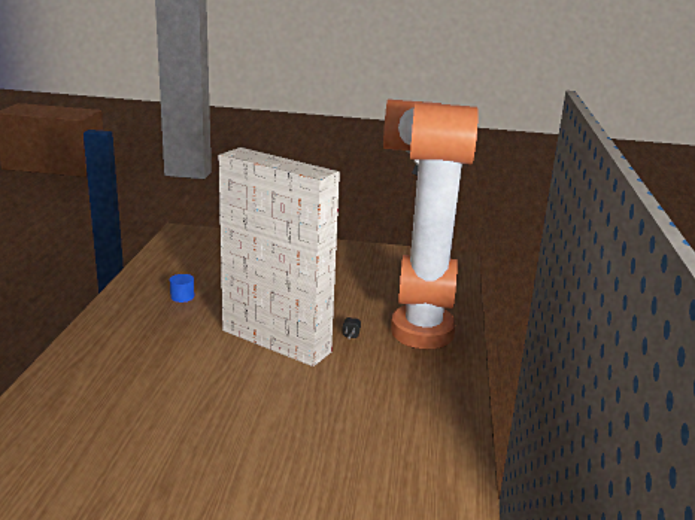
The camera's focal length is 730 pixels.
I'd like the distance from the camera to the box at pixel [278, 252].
From the look of it, the box at pixel [278, 252] is 1.22 m from the camera.
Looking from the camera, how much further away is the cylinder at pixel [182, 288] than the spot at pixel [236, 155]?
In this image, the cylinder at pixel [182, 288] is behind the spot at pixel [236, 155] by roughly 0.22 m.
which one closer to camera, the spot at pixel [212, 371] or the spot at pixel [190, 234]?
The nearer to the camera, of the spot at pixel [212, 371] and the spot at pixel [190, 234], is the spot at pixel [212, 371].
